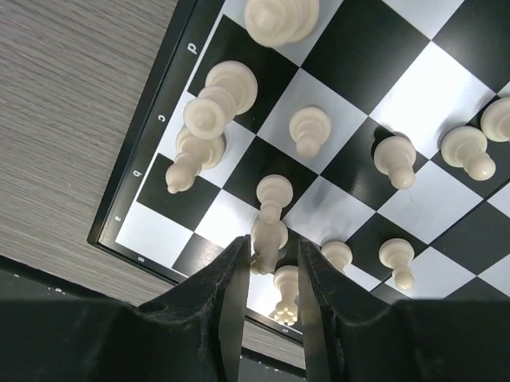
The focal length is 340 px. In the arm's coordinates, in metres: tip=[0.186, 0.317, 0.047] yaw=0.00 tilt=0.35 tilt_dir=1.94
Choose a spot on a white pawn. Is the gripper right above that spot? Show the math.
White pawn: at (506, 121)
Where the gripper would land: (272, 248)
Offset right in the image ≈ 0.080 m
Offset up in the image ≈ 0.058 m
Image right, in the arm's axes = (cos(yaw), sin(yaw)) = (cos(0.00), sin(0.00)) = (1.000, 0.000)
Image up, in the arm's axes = (-sin(yaw), cos(yaw)) = (0.000, 1.000)
Move = offset right * image right + offset up * image up = 0.080 * (1.000, 0.000) + 0.058 * (0.000, 1.000) = (0.080, 0.058) m
Target = tip + move = (0.186, 0.317) + (0.080, 0.058) = (0.266, 0.375) m
Distance to move = sqrt(0.080^2 + 0.058^2) = 0.099 m
Lined up (within 0.02 m)? 0.099 >= 0.02, so no
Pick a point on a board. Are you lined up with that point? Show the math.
Board: at (415, 69)
Where the gripper would land: (272, 248)
Offset right in the image ≈ 0.049 m
Offset up in the image ≈ 0.073 m
Image right, in the arm's axes = (cos(yaw), sin(yaw)) = (cos(0.00), sin(0.00)) = (1.000, 0.000)
Image up, in the arm's axes = (-sin(yaw), cos(yaw)) = (0.000, 1.000)
Move = offset right * image right + offset up * image up = 0.049 * (1.000, 0.000) + 0.073 * (0.000, 1.000) = (0.049, 0.073) m
Target = tip + move = (0.186, 0.317) + (0.049, 0.073) = (0.235, 0.390) m
Distance to move = sqrt(0.049^2 + 0.073^2) = 0.088 m
Lined up (within 0.02 m)? 0.088 >= 0.02, so no
